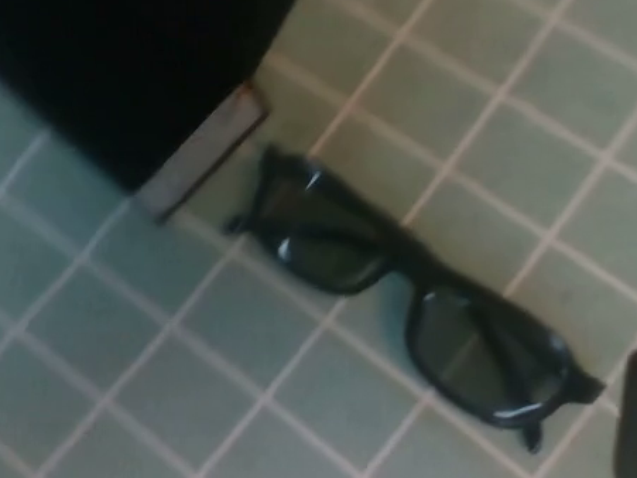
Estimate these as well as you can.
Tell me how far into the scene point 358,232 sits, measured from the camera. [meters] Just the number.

0.351

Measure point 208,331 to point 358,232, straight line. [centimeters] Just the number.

7.5

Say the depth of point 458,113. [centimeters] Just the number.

36.7

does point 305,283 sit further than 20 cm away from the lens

yes

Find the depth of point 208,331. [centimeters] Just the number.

35.9

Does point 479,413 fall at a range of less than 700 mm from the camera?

yes

